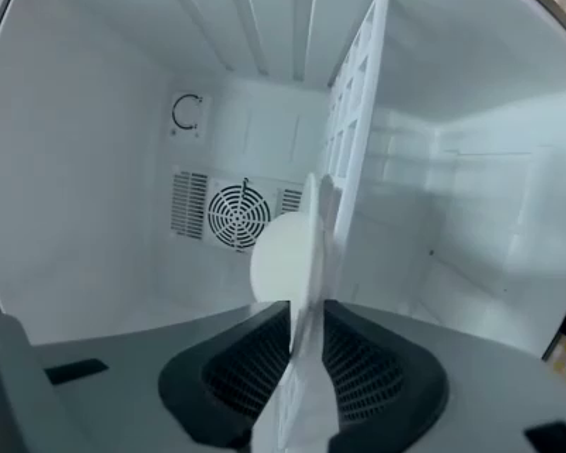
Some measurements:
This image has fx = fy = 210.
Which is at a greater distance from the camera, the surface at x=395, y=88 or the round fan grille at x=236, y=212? That's the round fan grille at x=236, y=212.
